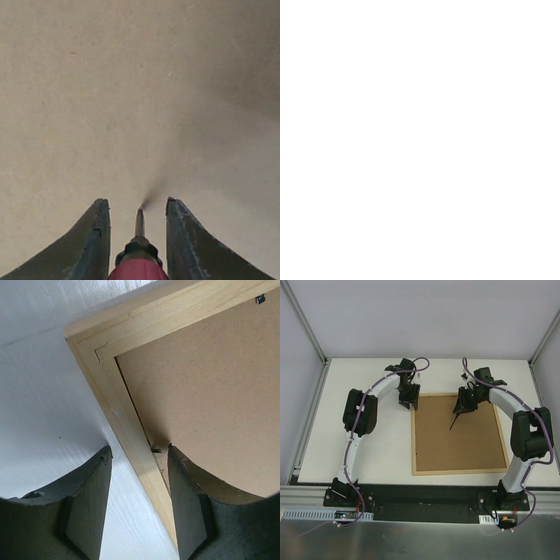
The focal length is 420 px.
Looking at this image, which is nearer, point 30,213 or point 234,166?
point 234,166

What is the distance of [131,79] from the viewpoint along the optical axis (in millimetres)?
220

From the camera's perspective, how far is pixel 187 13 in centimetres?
19.4

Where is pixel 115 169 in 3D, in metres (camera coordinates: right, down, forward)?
(-0.014, 0.017, 0.245)

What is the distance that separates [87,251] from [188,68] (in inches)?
5.07

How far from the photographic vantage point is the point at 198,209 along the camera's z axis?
224mm

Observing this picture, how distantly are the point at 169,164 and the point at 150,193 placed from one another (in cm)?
2.4

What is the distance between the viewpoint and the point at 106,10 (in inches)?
8.42

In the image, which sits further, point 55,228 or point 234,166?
point 55,228

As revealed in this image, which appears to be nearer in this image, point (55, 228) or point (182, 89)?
point (182, 89)

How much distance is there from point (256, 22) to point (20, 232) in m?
0.230

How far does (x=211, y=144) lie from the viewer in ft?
0.683

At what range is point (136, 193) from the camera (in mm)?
243

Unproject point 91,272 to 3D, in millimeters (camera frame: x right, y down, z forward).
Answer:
(-11, 29, 92)

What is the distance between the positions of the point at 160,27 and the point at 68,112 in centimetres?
7.9

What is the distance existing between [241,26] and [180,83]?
0.040 meters

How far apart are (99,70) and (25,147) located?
85 mm

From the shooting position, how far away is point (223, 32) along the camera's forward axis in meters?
0.188

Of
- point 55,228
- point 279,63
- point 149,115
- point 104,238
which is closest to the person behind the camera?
point 104,238

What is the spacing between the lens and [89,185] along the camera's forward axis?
261 millimetres

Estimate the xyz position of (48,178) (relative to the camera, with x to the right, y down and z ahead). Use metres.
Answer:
(-0.060, 0.026, 0.277)

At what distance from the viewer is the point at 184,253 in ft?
0.307

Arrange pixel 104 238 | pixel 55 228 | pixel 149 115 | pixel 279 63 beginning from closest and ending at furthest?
pixel 104 238
pixel 279 63
pixel 149 115
pixel 55 228
